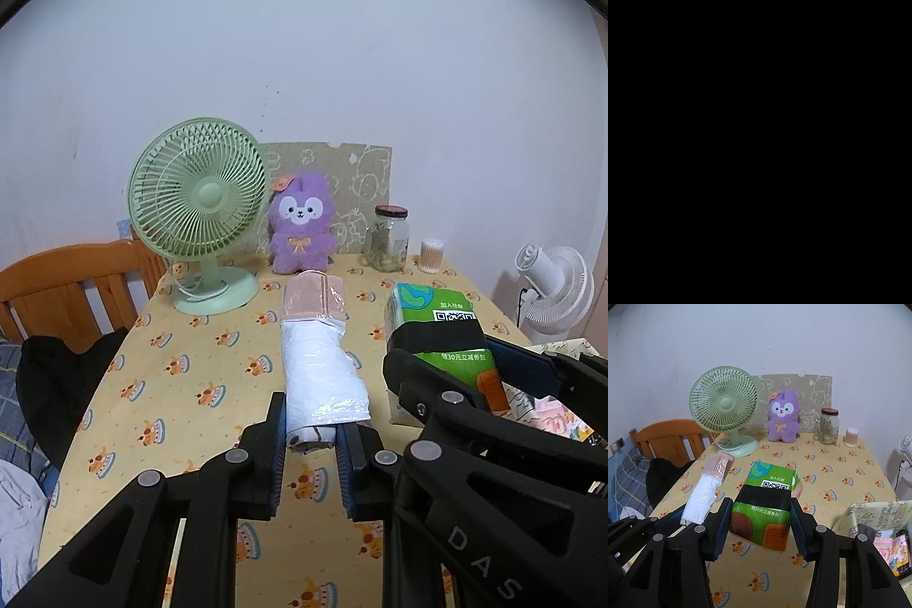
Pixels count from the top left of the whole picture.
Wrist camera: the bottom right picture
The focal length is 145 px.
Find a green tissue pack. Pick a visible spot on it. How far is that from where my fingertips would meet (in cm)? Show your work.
Where the fingertips would meet: pixel (761, 504), depth ≈ 12.9 cm
Green tissue pack: pixel (766, 505), depth ≈ 10.7 cm
Forward = object depth - fingertip depth = 10.7 - 12.9 = -2.2 cm
Right of the fingertips ≈ 0.4 cm
Down from the fingertips ≈ -0.6 cm
Distance = sqrt(forward^2 + right^2 + down^2) = sqrt((-2.2)^2 + 0.4^2 + (-0.6)^2) = 2.3 cm
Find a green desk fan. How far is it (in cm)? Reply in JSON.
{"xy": [724, 409], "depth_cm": 38.4}
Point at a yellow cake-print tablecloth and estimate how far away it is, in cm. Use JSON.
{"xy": [831, 472], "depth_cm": 40.2}
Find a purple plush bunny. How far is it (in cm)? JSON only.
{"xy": [783, 421], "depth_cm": 54.7}
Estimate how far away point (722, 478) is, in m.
0.143
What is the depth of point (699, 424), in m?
0.410
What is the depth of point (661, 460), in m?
0.728
